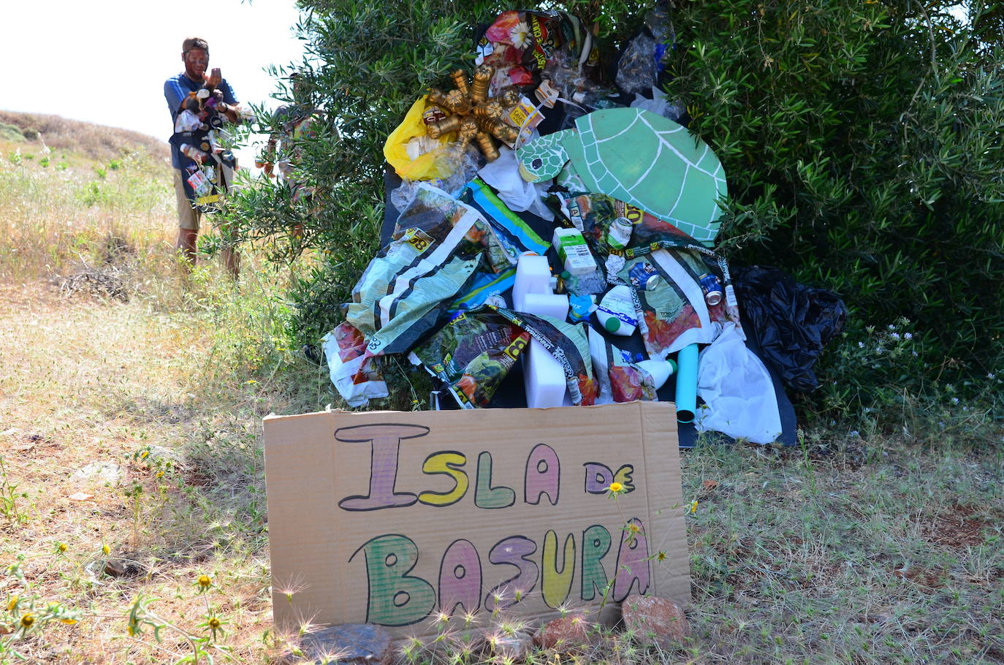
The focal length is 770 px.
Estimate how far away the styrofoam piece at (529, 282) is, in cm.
352.0
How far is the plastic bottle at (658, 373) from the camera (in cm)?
356.1
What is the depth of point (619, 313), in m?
3.680
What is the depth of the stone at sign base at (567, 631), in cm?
198.0
